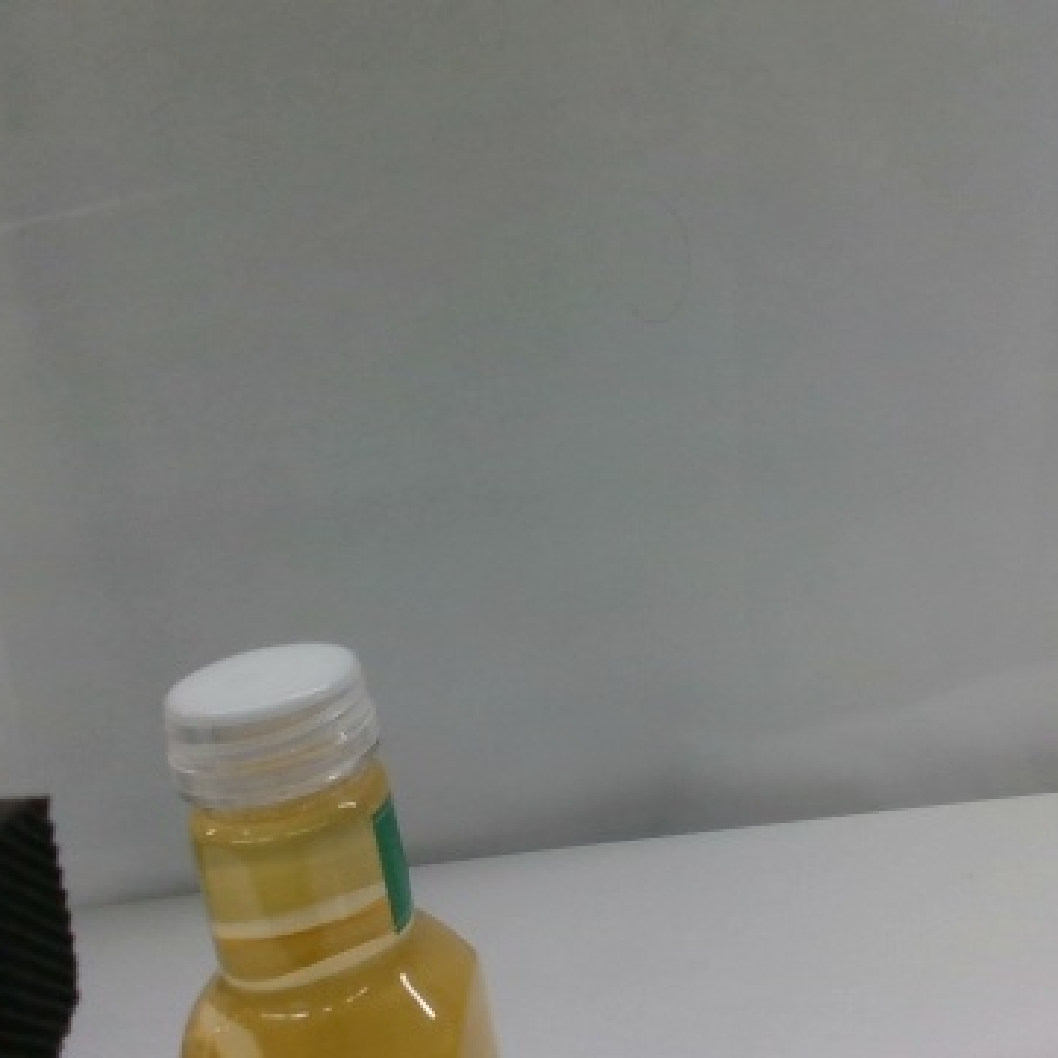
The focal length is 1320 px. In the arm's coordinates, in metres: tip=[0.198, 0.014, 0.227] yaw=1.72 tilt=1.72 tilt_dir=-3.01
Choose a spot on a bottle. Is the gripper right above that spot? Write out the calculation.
Bottle: at (348, 983)
Going straight down, the gripper lands: below the picture
Gap right in the picture ≈ -0.057 m
Gap up in the picture ≈ 0.116 m
Picture right, in the arm's axes = (cos(yaw), sin(yaw)) = (cos(1.72), sin(1.72)) = (-0.149, 0.989)
Picture up, in the arm's axes = (-sin(yaw), cos(yaw)) = (-0.989, -0.149)
Move = gap right × picture right + gap up × picture up = -0.057 × (-0.149, 0.989) + 0.116 × (-0.989, -0.149) = (-0.106, -0.074) m
Target = tip + move = (0.198, 0.014) + (-0.106, -0.074) = (0.092, -0.060) m
Distance to move = √((-0.106)² + (-0.074)²) = 0.129 m
Lined up (within 0.02 m)? 0.129 ≥ 0.02, so no
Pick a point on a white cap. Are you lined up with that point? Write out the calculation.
White cap: at (268, 715)
Going straight down, the gripper lands: below the picture
Gap right in the picture ≈ -0.063 m
Gap up in the picture ≈ 0.117 m
Picture right, in the arm's axes = (cos(yaw), sin(yaw)) = (cos(1.72), sin(1.72)) = (-0.149, 0.989)
Picture up, in the arm's axes = (-sin(yaw), cos(yaw)) = (-0.989, -0.149)
Move = gap right × picture right + gap up × picture up = -0.063 × (-0.149, 0.989) + 0.117 × (-0.989, -0.149) = (-0.106, -0.080) m
Target = tip + move = (0.198, 0.014) + (-0.106, -0.080) = (0.092, -0.066) m
Distance to move = √((-0.106)² + (-0.080)²) = 0.133 m
Lined up (within 0.02 m)? 0.133 ≥ 0.02, so no
